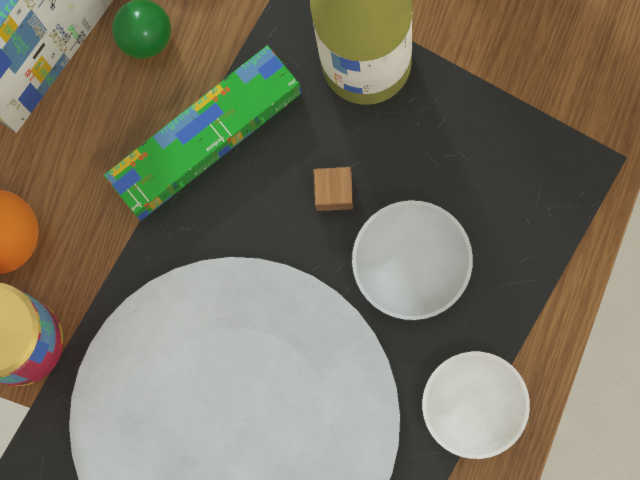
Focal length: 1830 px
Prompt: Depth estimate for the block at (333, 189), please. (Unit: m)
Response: 1.5

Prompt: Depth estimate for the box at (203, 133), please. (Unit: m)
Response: 1.5

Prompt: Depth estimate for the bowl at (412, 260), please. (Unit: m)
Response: 1.5

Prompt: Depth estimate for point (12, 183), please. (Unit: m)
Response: 1.5

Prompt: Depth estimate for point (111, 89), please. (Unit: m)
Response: 1.5

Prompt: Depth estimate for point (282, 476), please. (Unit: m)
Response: 1.5

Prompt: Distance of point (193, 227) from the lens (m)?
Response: 1.5

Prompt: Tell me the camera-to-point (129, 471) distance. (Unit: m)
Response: 1.5

